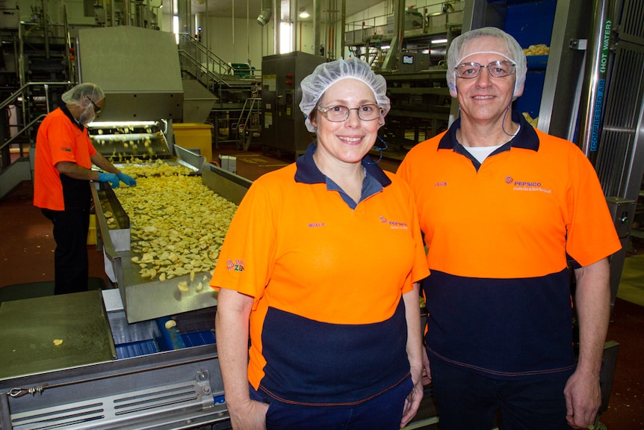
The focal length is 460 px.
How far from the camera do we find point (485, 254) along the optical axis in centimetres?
136

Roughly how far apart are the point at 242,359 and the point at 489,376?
0.75 meters

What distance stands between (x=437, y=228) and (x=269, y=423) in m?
0.74

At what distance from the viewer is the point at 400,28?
10.4m

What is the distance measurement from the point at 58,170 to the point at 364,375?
9.46 ft

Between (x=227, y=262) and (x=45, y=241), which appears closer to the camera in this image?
(x=227, y=262)

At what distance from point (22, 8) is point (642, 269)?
43.2 feet

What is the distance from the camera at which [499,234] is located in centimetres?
135

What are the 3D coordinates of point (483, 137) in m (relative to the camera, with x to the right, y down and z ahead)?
(0.51, -0.24, 1.45)

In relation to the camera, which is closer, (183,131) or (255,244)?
(255,244)

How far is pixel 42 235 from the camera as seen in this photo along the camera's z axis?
17.1 ft

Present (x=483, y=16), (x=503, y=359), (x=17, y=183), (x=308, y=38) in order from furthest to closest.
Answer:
(x=308, y=38)
(x=17, y=183)
(x=483, y=16)
(x=503, y=359)

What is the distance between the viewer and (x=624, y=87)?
201 cm

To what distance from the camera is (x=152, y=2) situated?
42.1ft

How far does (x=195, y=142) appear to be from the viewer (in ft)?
23.6

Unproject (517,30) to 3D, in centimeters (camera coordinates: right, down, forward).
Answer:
(90, -85, 211)

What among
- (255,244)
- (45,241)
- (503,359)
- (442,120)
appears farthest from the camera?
(442,120)

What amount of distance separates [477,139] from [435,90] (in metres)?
7.16

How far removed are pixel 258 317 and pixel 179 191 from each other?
2.68 meters

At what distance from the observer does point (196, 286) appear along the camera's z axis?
185 cm

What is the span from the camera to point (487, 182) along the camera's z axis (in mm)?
1378

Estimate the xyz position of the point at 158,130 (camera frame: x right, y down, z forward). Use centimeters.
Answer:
(-186, -96, 522)

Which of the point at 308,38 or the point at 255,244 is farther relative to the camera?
the point at 308,38
